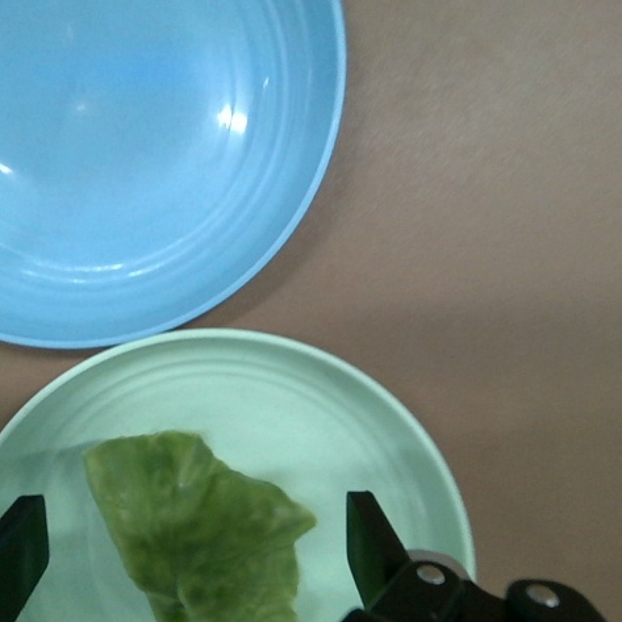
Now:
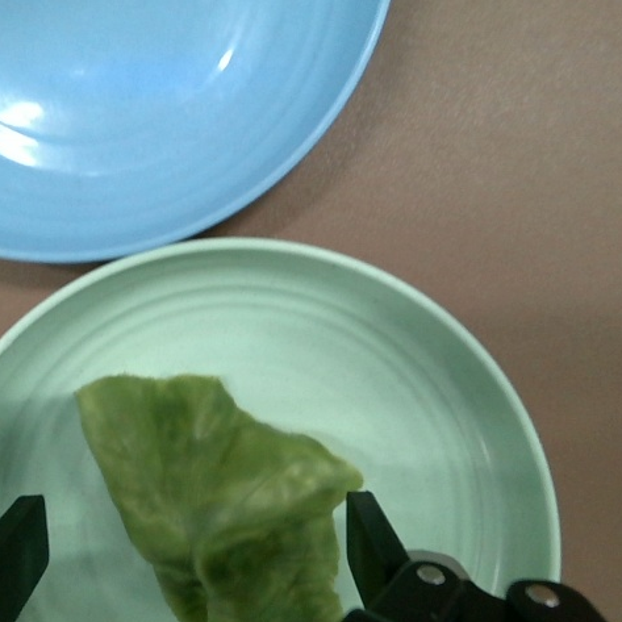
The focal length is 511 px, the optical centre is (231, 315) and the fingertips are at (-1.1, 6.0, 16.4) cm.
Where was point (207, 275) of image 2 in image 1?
[189, 352]
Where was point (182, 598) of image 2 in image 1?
[168, 618]
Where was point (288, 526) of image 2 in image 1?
[255, 558]
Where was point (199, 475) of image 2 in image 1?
[183, 517]
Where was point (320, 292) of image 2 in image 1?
[283, 365]
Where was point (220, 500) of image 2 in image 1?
[199, 537]
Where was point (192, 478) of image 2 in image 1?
[177, 519]
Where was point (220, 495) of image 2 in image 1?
[199, 533]
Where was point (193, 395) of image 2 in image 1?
[178, 449]
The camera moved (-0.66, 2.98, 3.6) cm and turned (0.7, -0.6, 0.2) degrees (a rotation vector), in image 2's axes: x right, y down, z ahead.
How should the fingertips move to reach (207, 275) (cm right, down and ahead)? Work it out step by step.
Same point in image 1: (189, 352)
Lens distortion: small
Corrected for the turn = (189, 352) rotated by (-0.7, 0.6, -0.2) degrees = (194, 358)
Shift in y = 358 − 275 = 83 px
Pixels from centre = 358 − 315 = 43 px
Depth = (focal length × move down − pixels from centre × move ahead) / shift = (511 × 2.98 − 43 × 3.6) / 83 = (1522.78 − 154.8) / 83 = 1367.98 / 83 = 16.5 cm
Right of the camera = (x − centre x) × depth / focal length = (207 − 231) × 16.5 / 511 = -0.8 cm
Down from the camera = (y − centre y) × depth / focal length = (275 − 315) × 16.5 / 511 = -1.3 cm
From the fingertips = (right, down, depth) − fingertips = (-0.8, -1.3, 16.5) − (-1.1, 6.0, 16.4) = (0.3, -7.3, 0.1) cm
Between the fingers? no
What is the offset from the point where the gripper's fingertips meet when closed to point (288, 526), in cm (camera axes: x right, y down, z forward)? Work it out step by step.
Same point in image 1: (255, 558)
Lens distortion: small
Corrected for the turn = (255, 558) rotated by (-0.7, 0.6, -0.2) degrees = (261, 566)
Shift in y = 566 − 526 = 40 px
Pixels from centre = 566 − 315 = 251 px
Depth = (focal length × move down − pixels from centre × move ahead) / shift = (511 × 2.98 − 251 × 3.6) / 40 = (1522.78 − 903.6) / 40 = 619.18 / 40 = 15.5 cm
Right of the camera = (x − centre x) × depth / focal length = (288 − 231) × 15.5 / 511 = 1.7 cm
Down from the camera = (y − centre y) × depth / focal length = (526 − 315) × 15.5 / 511 = 6.4 cm
From the fingertips = (right, down, depth) − fingertips = (1.7, 6.4, 15.5) − (-1.1, 6.0, 16.4) = (2.8, 0.4, -0.9) cm
Between the fingers? maybe
